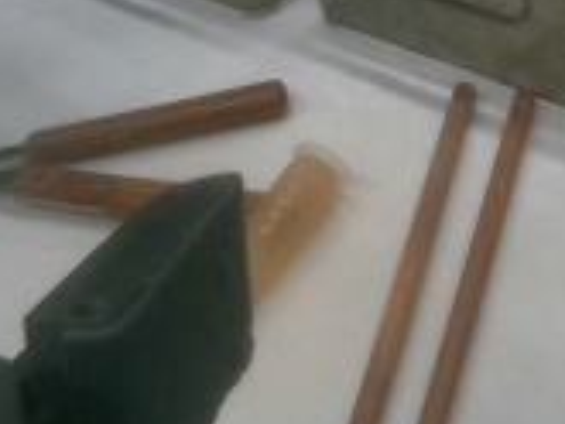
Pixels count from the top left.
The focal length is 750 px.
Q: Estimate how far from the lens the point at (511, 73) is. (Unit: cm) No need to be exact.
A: Depth: 25 centimetres.
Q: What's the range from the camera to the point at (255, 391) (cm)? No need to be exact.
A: That's 20 centimetres.
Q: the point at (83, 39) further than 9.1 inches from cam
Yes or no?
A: yes
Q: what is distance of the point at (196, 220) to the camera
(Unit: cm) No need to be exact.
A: I'd estimate 9 centimetres.
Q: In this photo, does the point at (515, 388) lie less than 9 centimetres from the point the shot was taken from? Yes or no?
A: no
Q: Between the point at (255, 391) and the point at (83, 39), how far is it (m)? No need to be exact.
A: Somewhere around 0.23 metres.
